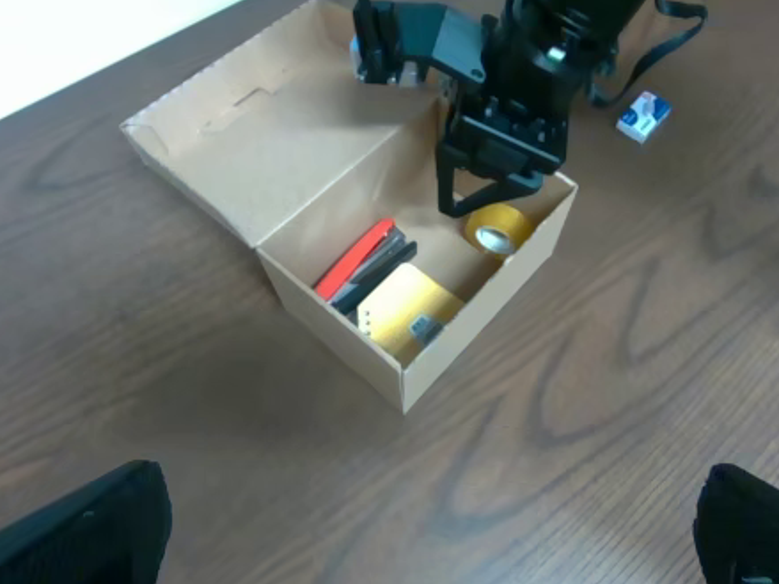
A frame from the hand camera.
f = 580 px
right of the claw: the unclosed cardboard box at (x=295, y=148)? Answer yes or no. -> No
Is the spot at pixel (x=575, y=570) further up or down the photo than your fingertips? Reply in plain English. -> In the photo, the spot at pixel (x=575, y=570) appears further down.
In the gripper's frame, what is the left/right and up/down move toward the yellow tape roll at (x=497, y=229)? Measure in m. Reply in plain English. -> Aligning the claw with the yellow tape roll at (x=497, y=229) in the end effector's frame takes 0.055 m right and 0.088 m down.
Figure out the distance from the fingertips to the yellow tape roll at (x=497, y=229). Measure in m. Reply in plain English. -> Distance from the fingertips to the yellow tape roll at (x=497, y=229): 0.380 m.
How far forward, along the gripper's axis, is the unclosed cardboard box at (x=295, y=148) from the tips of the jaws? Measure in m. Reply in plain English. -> Ignoring sideways offset, the unclosed cardboard box at (x=295, y=148) is ahead of the fingertips along the tool axis by 0.368 m.
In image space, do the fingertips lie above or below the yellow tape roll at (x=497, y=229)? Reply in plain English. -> The fingertips appear below the yellow tape roll at (x=497, y=229) in the frame.
